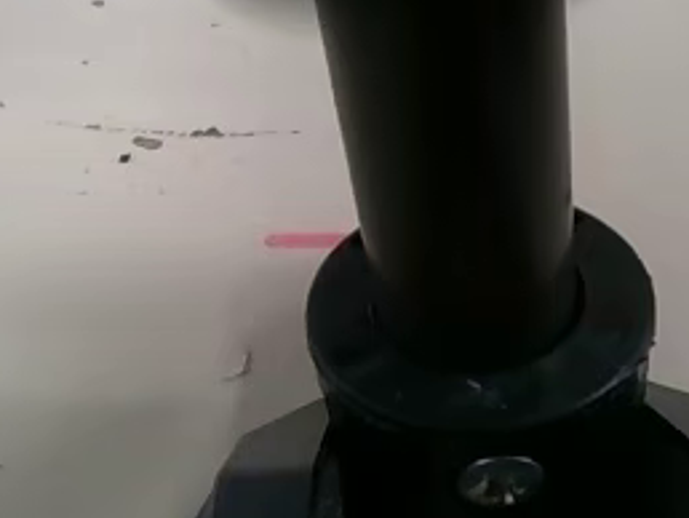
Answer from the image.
<question>Depth-wise, which is further back, the spot at pixel [332, 391] or the spot at pixel [214, 412]?</question>
<answer>spot at pixel [214, 412]</answer>
<question>What's the as-the-crow-flies distance from the spot at pixel [332, 391] to the spot at pixel [41, 412]? I need it in centimeters.</question>
<answer>4.5</answer>
<question>Does the spot at pixel [150, 329] lie farther from the camera than the spot at pixel [551, 46]? Write 1 for yes and 0 for no.</question>
<answer>1</answer>
